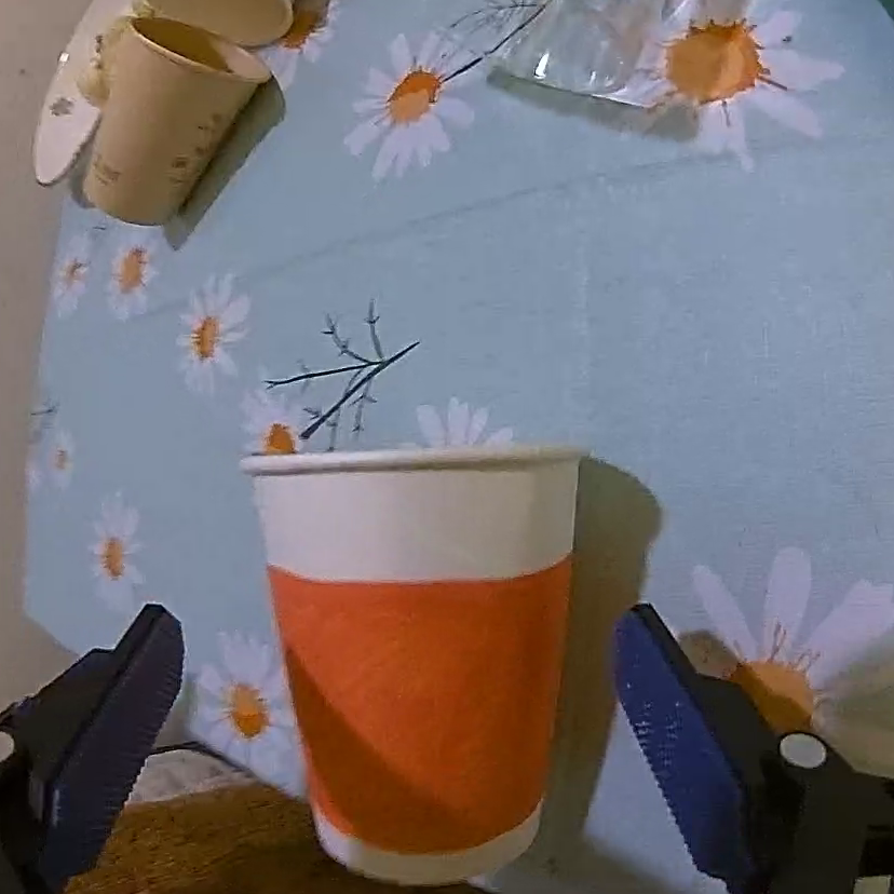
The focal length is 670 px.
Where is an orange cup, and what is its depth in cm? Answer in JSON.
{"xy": [419, 576], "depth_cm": 11.2}
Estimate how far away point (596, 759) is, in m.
0.145
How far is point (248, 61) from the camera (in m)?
0.263
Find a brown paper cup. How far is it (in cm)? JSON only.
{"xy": [179, 83], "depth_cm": 23.4}
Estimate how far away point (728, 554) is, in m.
0.131
